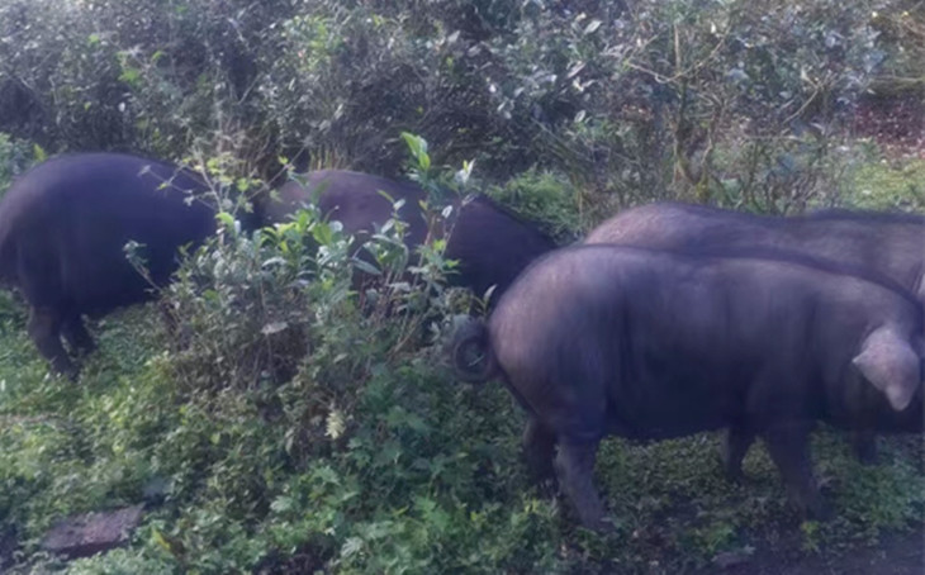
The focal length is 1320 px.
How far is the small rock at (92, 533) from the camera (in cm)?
490.6
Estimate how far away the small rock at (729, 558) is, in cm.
479.3
